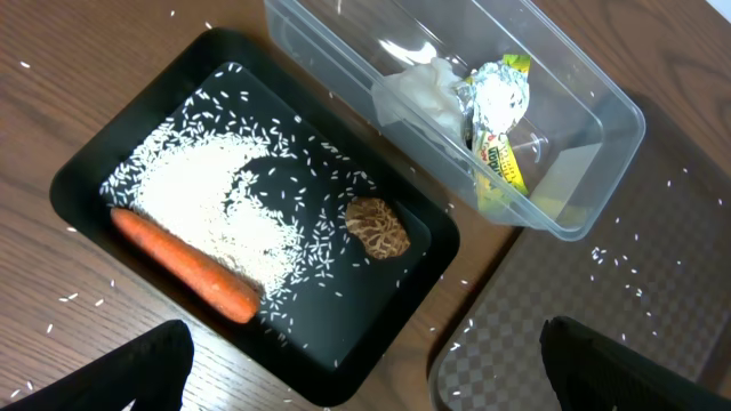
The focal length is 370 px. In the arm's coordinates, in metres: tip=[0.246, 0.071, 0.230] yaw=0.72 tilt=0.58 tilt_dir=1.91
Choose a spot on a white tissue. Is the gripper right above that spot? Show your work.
White tissue: at (425, 81)
Spot straight below the gripper: (300, 264)
Gap right in the image ≈ 0.107 m
Gap up in the image ≈ 0.169 m
Image right, in the arm's axes = (cos(yaw), sin(yaw)) = (cos(0.72), sin(0.72)) = (0.752, 0.659)
Image up, in the arm's axes = (-sin(yaw), cos(yaw)) = (-0.659, 0.752)
Move = gap right · image right + gap up · image up = 0.107 · (0.752, 0.659) + 0.169 · (-0.659, 0.752) = (-0.031, 0.198) m
Target = tip + move = (0.246, 0.071) + (-0.031, 0.198) = (0.215, 0.269) m
Length of the move = √((-0.031)² + 0.198²) = 0.200 m
Lined up (within 0.02 m)? 0.200 ≥ 0.02, so no
